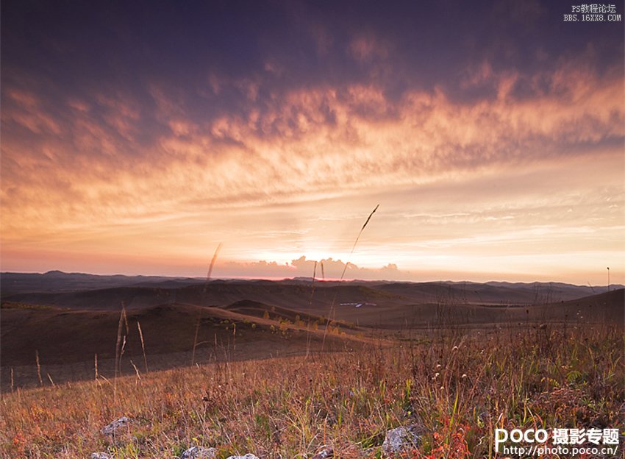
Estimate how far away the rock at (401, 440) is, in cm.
274.2
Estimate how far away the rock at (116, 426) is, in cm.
410.7
